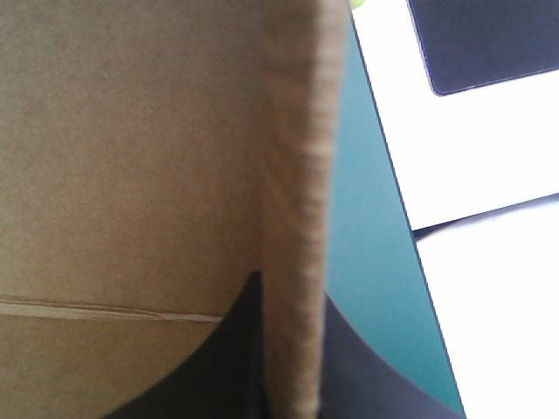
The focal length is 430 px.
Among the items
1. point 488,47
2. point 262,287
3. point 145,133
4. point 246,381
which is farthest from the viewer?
point 488,47

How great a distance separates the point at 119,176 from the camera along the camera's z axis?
0.497 feet

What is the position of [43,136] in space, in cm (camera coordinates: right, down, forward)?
(-8.1, -1.8, 14.9)

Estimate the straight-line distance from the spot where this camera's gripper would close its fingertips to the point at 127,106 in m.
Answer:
0.083

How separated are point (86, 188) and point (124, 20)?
0.059 meters

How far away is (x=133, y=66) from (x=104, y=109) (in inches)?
0.69

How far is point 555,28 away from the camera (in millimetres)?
350

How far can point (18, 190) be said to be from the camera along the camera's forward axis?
15.5cm

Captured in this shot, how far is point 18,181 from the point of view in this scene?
15.4 cm

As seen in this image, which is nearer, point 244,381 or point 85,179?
point 244,381

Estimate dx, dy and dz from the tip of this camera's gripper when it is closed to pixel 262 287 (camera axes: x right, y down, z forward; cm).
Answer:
(-0.5, -0.8, -1.5)

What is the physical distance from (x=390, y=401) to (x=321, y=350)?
1.8cm

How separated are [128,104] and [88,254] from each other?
0.190 feet

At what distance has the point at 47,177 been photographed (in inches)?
6.01

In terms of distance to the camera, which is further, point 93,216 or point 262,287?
point 93,216

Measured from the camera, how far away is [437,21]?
338 millimetres

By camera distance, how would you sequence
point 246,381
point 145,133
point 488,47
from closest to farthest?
point 246,381
point 145,133
point 488,47

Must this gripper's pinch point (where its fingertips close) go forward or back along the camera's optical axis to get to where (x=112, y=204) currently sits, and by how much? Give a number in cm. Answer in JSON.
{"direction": "forward", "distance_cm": 3.2}

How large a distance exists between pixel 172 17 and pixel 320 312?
10.3 cm

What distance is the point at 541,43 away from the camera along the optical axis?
348 millimetres

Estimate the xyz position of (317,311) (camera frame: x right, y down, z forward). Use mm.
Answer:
(9, 27, 95)

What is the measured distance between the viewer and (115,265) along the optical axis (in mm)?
161

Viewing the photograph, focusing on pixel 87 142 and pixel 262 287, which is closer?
pixel 262 287

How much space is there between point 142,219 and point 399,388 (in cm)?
11.2

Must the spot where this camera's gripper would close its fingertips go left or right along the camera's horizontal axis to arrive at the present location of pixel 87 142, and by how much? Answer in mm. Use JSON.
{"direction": "left", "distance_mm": 67}

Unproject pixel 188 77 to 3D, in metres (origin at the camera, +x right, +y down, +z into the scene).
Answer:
(-0.030, -0.037, 0.144)

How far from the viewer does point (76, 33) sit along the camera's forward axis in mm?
140
